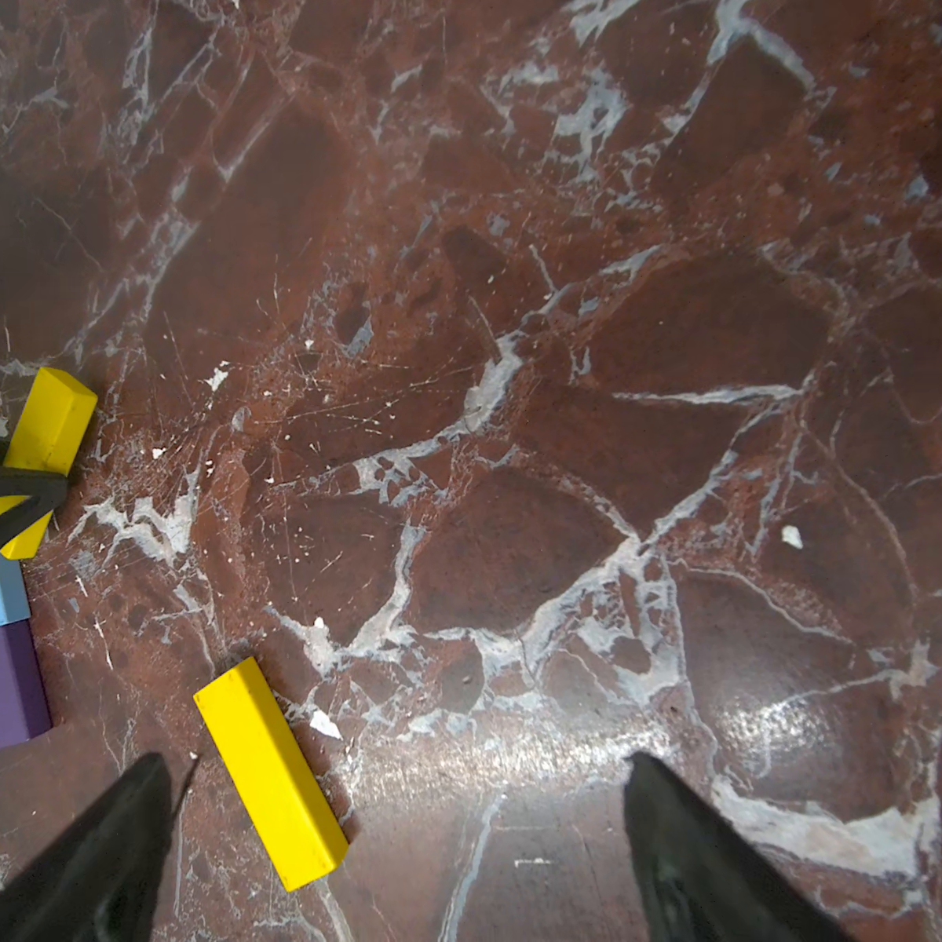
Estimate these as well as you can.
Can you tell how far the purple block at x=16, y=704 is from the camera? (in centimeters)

Roughly 29.0 cm

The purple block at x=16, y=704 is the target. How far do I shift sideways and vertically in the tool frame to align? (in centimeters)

Left: 21.0 cm and down: 14.8 cm

